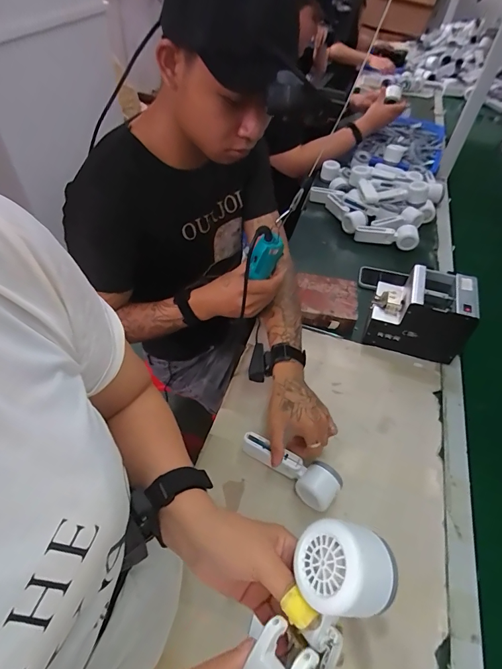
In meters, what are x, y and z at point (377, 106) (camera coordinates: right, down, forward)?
(0.414, -0.744, 1.218)

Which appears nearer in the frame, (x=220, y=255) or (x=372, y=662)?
(x=372, y=662)

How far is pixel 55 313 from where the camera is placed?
0.795ft

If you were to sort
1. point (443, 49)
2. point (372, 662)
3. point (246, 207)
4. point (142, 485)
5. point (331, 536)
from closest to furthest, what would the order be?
point (331, 536) < point (142, 485) < point (372, 662) < point (246, 207) < point (443, 49)

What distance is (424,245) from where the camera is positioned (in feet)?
3.34

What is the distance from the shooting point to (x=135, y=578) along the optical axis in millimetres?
357

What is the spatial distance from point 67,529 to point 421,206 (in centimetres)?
109.4

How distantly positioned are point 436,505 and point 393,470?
7.8 cm

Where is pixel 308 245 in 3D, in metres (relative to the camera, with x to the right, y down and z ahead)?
(0.162, -0.252, 1.055)

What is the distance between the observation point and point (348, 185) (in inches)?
43.13

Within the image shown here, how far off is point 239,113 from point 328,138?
0.76 m

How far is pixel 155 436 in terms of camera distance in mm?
380

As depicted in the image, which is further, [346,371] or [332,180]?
[332,180]

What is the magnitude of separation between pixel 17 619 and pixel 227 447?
45.0 centimetres

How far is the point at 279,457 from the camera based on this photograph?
1.911 ft

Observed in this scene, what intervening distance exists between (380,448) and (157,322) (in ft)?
1.50

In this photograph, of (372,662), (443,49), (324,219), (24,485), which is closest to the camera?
(24,485)

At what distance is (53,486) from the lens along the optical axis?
224mm

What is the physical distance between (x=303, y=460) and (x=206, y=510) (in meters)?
0.31

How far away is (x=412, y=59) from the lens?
177.1cm

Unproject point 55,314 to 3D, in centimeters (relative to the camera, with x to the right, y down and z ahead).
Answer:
(-12.7, -1.3, 24.3)

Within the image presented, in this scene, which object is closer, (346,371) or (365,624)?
(365,624)

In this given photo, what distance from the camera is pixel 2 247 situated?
21.4 centimetres
